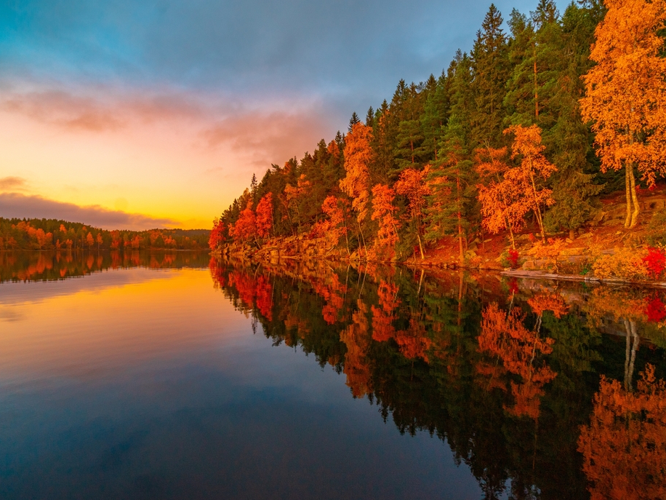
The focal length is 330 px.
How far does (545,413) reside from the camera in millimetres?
6604

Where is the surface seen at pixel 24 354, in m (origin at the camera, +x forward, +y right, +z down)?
(10.84, -10.02, 3.38)

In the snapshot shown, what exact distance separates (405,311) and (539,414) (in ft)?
32.7

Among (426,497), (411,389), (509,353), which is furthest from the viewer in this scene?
(509,353)

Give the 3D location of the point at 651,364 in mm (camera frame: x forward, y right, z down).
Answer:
(8887, 8624, 3103)

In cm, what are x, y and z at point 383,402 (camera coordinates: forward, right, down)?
(757, 116, 349)

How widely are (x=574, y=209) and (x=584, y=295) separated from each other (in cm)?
1342

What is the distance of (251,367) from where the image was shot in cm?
1025

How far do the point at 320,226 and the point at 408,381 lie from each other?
61.1m

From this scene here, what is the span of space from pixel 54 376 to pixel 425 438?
969 cm

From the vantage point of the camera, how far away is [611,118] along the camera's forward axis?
75.7 feet

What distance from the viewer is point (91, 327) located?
47.2 feet

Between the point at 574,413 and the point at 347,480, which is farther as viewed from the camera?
the point at 574,413

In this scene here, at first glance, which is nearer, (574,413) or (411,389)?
(574,413)

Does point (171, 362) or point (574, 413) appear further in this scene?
point (171, 362)

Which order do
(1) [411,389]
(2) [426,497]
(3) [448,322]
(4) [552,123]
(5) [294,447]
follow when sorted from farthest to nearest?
(4) [552,123] > (3) [448,322] > (1) [411,389] > (5) [294,447] > (2) [426,497]

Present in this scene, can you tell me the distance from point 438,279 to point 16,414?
2740 centimetres

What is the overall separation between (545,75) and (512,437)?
3586cm

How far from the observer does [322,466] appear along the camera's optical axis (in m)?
5.39

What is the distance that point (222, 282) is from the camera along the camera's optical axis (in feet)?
111

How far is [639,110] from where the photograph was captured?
22.9 m

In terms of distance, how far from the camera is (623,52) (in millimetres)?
23015

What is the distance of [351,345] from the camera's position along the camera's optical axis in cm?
1180
